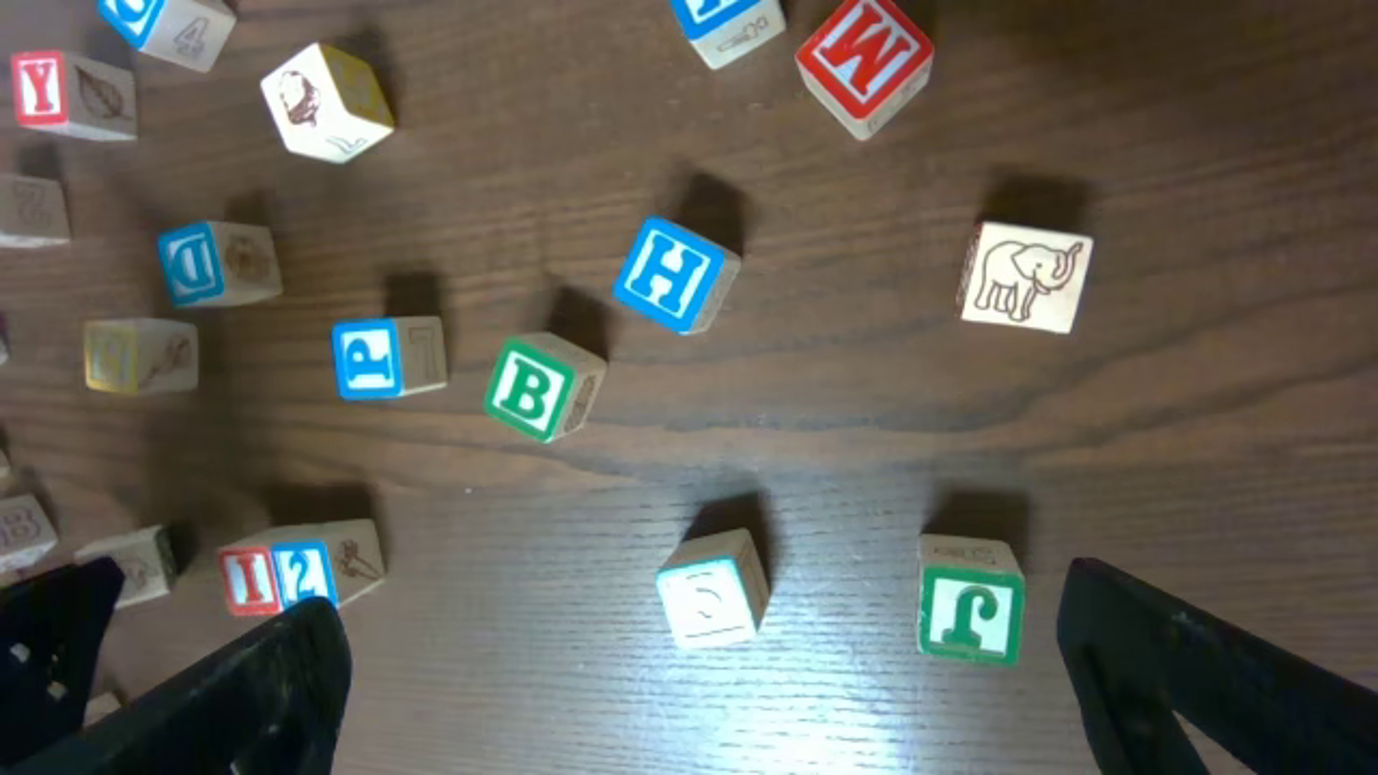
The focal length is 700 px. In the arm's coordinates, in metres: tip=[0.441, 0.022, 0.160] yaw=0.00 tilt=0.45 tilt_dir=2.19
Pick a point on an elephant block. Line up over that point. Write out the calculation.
Elephant block: at (1025, 261)
Where the gripper would land: (808, 449)
Error right in the image ≈ 0.065 m
Error up in the image ≈ 0.063 m
Image right, in the arm's axes = (cos(yaw), sin(yaw)) = (cos(0.00), sin(0.00)) = (1.000, 0.000)
Image up, in the arm's axes = (-sin(yaw), cos(yaw)) = (0.000, 1.000)
Move = error right * image right + error up * image up = 0.065 * (1.000, 0.000) + 0.063 * (0.000, 1.000) = (0.065, 0.063) m
Target = tip + move = (0.441, 0.022) + (0.065, 0.063) = (0.506, 0.085) m
Distance to move = sqrt(0.065^2 + 0.063^2) = 0.091 m
Lined up already (within 0.02 m)? 0.091 >= 0.02, so no
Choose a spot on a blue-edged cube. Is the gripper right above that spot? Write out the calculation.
Blue-edged cube: at (681, 270)
Where the gripper would land: (808, 449)
Error right in the image ≈ -0.039 m
Error up in the image ≈ 0.063 m
Image right, in the arm's axes = (cos(yaw), sin(yaw)) = (cos(0.00), sin(0.00)) = (1.000, 0.000)
Image up, in the arm's axes = (-sin(yaw), cos(yaw)) = (0.000, 1.000)
Move = error right * image right + error up * image up = -0.039 * (1.000, 0.000) + 0.063 * (0.000, 1.000) = (-0.039, 0.063) m
Target = tip + move = (0.441, 0.022) + (-0.039, 0.063) = (0.402, 0.085) m
Distance to move = sqrt((-0.039)^2 + 0.063^2) = 0.074 m
Lined up (within 0.02 m)? 0.074 >= 0.02, so no
